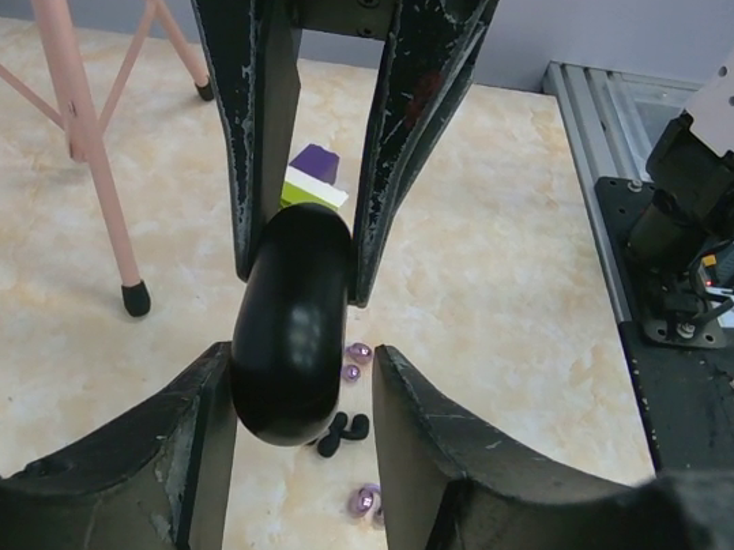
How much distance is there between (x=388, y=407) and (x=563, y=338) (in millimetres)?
423

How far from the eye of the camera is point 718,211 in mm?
466

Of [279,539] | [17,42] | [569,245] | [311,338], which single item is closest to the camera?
[311,338]

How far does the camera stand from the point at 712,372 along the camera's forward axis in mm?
501

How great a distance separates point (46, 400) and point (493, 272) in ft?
1.230

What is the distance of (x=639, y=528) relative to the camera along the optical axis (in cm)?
3.5

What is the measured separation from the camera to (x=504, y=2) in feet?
2.331

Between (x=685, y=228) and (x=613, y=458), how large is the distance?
199mm

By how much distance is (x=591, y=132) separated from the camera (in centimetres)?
69.0

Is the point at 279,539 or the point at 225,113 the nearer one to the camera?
the point at 225,113

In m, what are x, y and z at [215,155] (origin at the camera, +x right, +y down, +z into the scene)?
(-0.149, -0.117, 0.565)

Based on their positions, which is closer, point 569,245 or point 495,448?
point 495,448

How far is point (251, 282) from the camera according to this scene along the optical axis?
0.441 ft

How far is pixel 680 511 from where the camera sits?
3.4 cm

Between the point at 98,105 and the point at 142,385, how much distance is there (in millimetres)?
335

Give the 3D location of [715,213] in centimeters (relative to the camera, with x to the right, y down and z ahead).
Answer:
(25.6, -4.6, 46.5)

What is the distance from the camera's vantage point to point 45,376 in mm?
394

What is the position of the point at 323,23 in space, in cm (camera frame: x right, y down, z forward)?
(-1.3, -7.2, 16.9)

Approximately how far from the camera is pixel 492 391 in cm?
45.8

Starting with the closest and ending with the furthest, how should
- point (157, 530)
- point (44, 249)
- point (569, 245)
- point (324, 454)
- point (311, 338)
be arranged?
point (157, 530) → point (311, 338) → point (324, 454) → point (44, 249) → point (569, 245)

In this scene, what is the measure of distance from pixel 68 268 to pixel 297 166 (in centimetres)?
21.5

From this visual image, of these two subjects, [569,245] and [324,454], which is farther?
[569,245]

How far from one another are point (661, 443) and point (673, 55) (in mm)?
528
